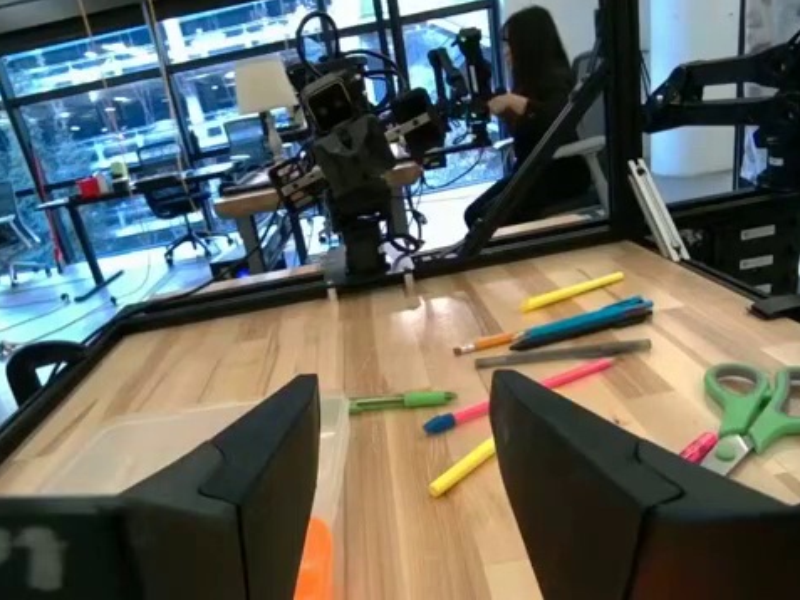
Suppose a bug flipped the camera feed horizontally. Would the yellow pencil at (478,456) then show up to the right or left of the grey pen at (604,349)?
[A] right
[B] left
A
Would a gripper moving from the grey pen at (604,349) to the pink pencil at (448,421) need to go leftward in the frame?
[A] yes
[B] no
A
